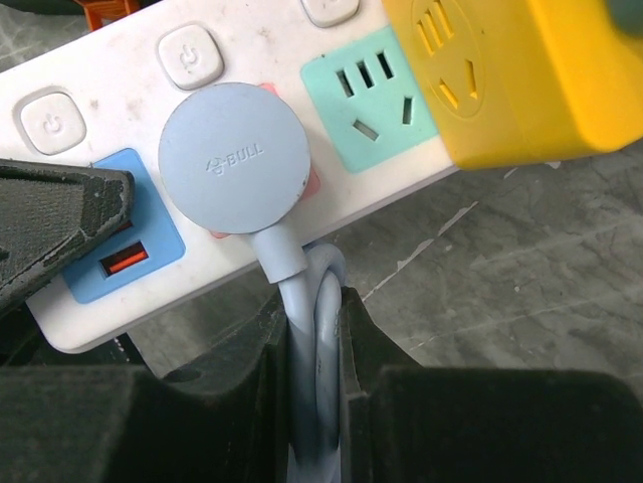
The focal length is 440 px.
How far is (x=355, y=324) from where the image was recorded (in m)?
0.103

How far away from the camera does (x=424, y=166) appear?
4.86 inches

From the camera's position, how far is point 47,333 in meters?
0.124

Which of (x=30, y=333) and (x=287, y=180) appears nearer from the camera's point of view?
(x=287, y=180)

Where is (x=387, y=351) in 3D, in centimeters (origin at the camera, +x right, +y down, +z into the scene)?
(1.3, 2.2, 8.8)

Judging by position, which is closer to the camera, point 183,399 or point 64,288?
point 183,399

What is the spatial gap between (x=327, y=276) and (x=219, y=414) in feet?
0.255

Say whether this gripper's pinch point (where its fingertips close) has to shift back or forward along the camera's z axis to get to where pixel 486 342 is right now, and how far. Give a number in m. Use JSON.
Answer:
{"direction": "forward", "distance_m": 0.056}

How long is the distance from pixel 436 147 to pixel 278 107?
0.048 m

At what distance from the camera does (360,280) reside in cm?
22.9

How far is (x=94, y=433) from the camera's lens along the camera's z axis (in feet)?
0.102

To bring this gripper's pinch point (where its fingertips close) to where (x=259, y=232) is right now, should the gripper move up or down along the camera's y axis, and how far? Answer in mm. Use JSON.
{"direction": "up", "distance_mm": 20}

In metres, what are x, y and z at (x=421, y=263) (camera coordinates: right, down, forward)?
(0.050, 0.011, 0.217)

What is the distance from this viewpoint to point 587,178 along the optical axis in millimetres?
188

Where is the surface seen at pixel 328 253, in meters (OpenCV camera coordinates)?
(0.002, 0.003, 0.126)

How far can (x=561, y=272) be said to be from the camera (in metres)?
0.193

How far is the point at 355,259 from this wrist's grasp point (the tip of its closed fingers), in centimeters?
8.3

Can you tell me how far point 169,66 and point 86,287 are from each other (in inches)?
2.55

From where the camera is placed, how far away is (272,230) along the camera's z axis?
4.27 inches

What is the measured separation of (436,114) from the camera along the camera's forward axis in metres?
0.118

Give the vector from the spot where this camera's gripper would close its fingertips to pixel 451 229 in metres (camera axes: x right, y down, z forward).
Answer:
(0.065, -0.024, 0.061)

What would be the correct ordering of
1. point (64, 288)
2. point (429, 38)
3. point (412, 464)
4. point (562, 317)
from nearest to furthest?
point (412, 464)
point (429, 38)
point (64, 288)
point (562, 317)

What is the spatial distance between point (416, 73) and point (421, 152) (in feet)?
0.070

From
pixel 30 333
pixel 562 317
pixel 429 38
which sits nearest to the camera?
pixel 429 38

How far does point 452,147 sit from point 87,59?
103mm

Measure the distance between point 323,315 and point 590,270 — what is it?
14.0 cm

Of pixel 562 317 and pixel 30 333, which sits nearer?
pixel 30 333
